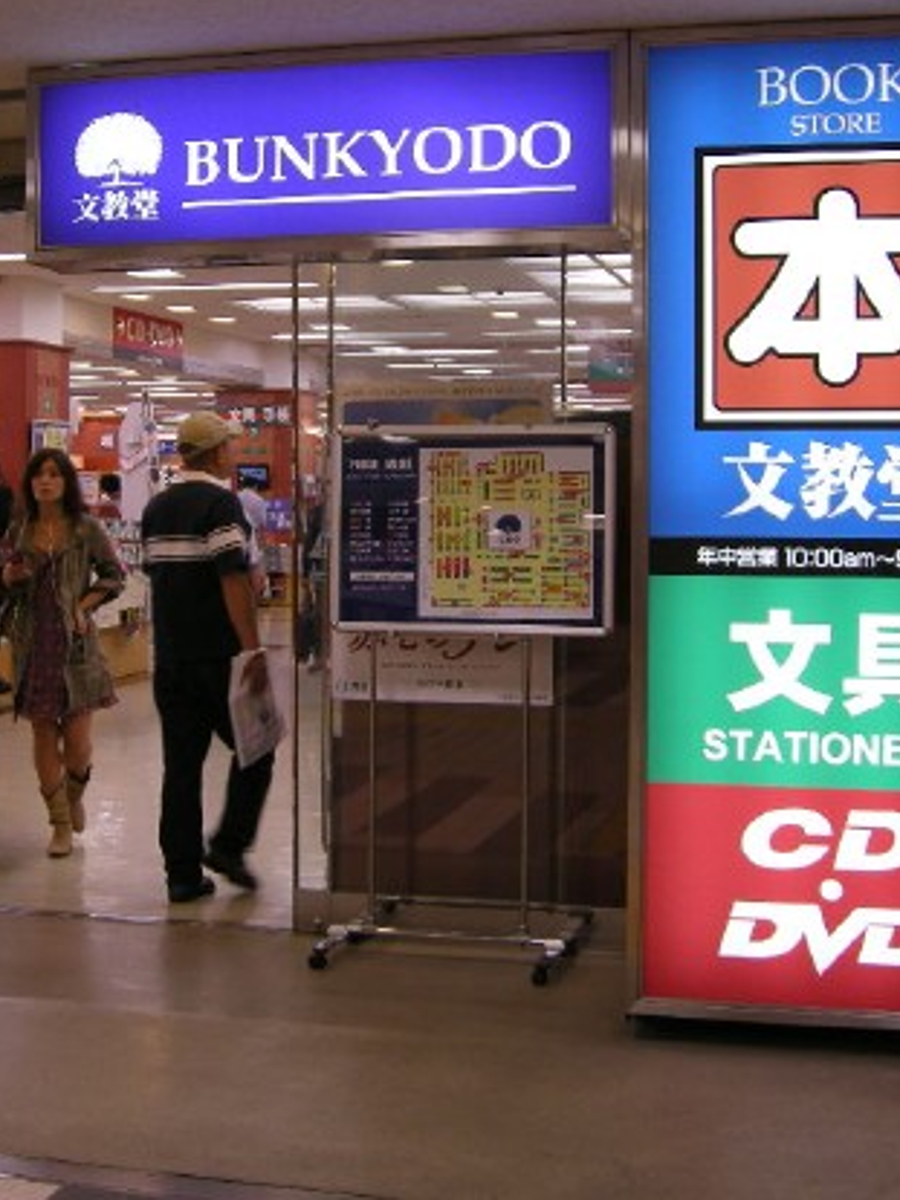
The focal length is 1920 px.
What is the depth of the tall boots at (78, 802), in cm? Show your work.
Endpoints: (85, 770), (80, 835)
Real span ≈ 27.0 cm
Span in the image = √((85 − 80)² + (835 − 770)²) = 65 px
Depth = focal length × real span / span in the image = 1920 × 27.0 / 65 = 797.5 cm
